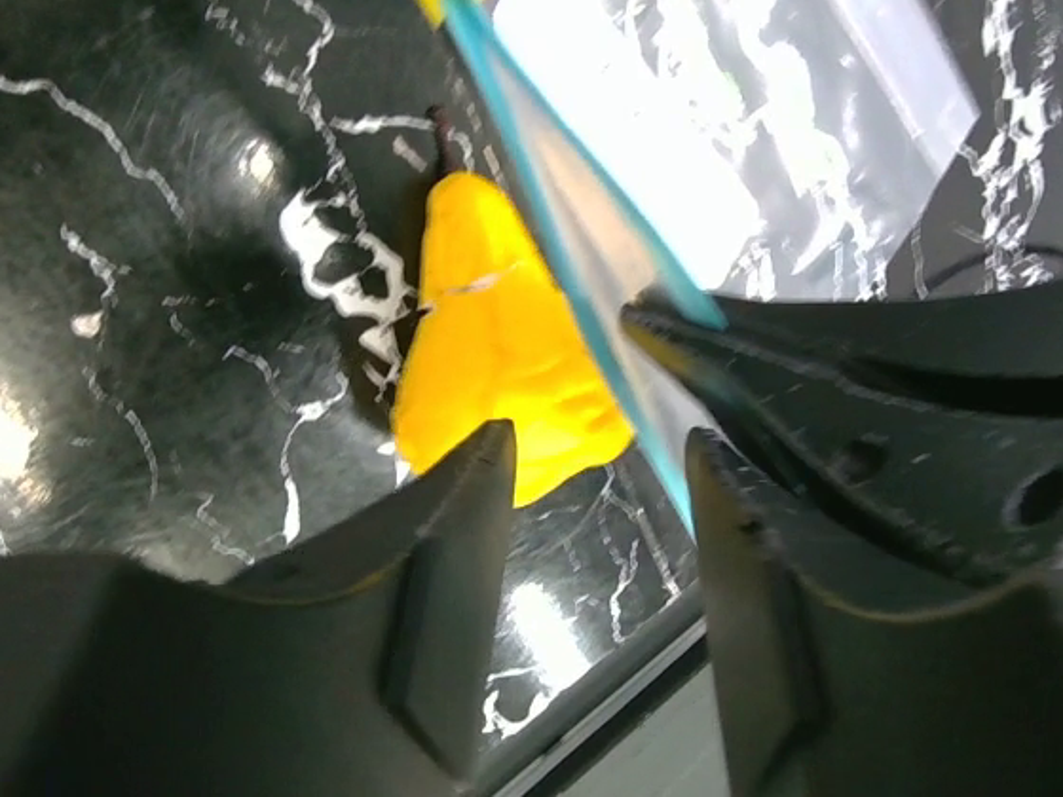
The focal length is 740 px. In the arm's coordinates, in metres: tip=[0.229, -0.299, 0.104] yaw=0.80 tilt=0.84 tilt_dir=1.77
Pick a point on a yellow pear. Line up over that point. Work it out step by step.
Yellow pear: at (498, 342)
Where the gripper would land: (523, 402)
Offset right in the picture ≈ -0.003 m
Offset up in the picture ≈ 0.013 m
Picture right, in the arm's axes = (cos(yaw), sin(yaw)) = (cos(0.80), sin(0.80)) = (0.697, 0.717)
Picture up, in the arm's axes = (-sin(yaw), cos(yaw)) = (-0.717, 0.697)
Move = offset right * picture right + offset up * picture up = -0.003 * (0.697, 0.717) + 0.013 * (-0.717, 0.697) = (-0.011, 0.007) m
New position = tip + move = (0.229, -0.299) + (-0.011, 0.007) = (0.218, -0.292) m
Length of the move = sqrt((-0.011)^2 + 0.007^2) = 0.013 m
Lined up before the move (within 0.02 m)? 0.013 < 0.02, so yes
